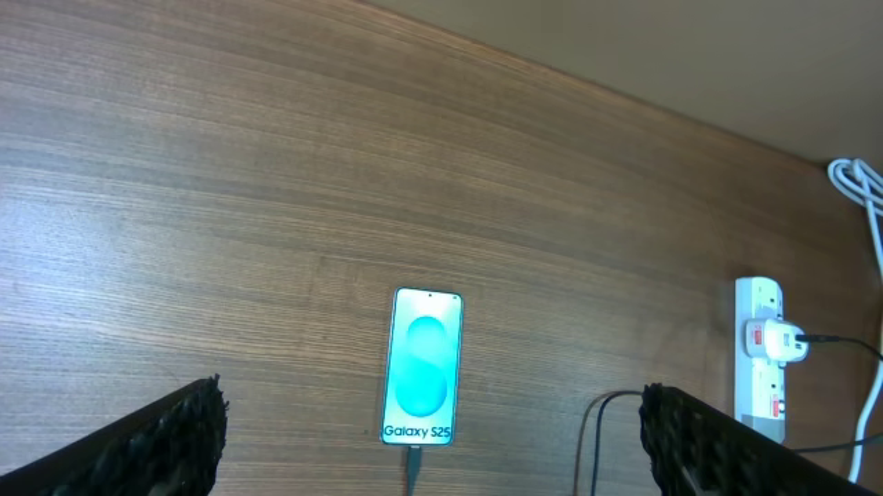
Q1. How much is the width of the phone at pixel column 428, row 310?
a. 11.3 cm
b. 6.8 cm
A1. b.

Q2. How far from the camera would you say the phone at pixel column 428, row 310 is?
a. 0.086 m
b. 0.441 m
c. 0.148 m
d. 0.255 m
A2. b.

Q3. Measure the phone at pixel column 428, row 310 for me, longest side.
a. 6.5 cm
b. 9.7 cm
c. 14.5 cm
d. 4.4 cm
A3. c.

